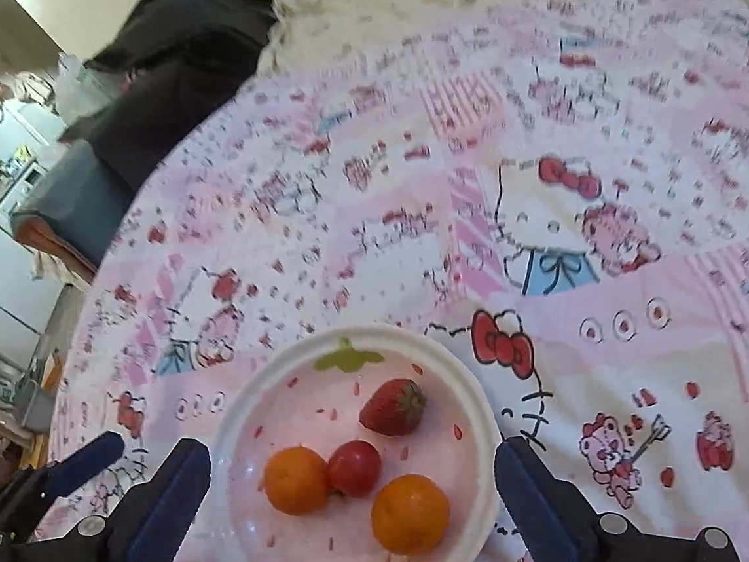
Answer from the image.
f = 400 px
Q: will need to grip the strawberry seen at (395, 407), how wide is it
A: Roughly 33 mm
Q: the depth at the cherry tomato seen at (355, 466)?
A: Roughly 223 mm
